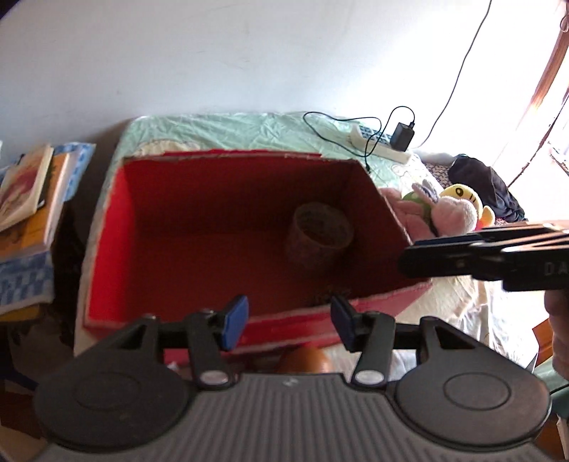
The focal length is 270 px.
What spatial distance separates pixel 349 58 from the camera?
0.589 m

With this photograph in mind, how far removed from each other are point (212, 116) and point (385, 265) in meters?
0.548

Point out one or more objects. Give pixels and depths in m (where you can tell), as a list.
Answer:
- red box (228, 227): 0.372 m
- tape roll (320, 242)

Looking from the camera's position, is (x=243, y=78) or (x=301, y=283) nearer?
(x=301, y=283)

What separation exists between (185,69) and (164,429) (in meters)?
0.674

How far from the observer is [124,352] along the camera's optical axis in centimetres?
6.2

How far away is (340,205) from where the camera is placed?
0.374 metres

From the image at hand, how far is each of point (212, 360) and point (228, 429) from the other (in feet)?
0.095

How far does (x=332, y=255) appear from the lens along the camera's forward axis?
33.2cm

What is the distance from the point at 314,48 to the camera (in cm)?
54.9

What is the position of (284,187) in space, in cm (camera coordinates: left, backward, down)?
(0.3, -34.1, -6.7)

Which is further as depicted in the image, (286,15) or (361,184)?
(286,15)

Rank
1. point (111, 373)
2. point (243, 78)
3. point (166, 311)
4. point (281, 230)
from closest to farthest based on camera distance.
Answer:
1. point (111, 373)
2. point (166, 311)
3. point (281, 230)
4. point (243, 78)

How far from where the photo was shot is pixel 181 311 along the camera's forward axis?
0.959 ft

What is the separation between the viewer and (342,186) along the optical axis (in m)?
0.361

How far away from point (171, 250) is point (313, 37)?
0.601 meters

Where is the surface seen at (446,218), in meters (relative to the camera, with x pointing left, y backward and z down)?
(-0.236, -0.338, -0.029)

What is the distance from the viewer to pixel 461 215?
32.1cm
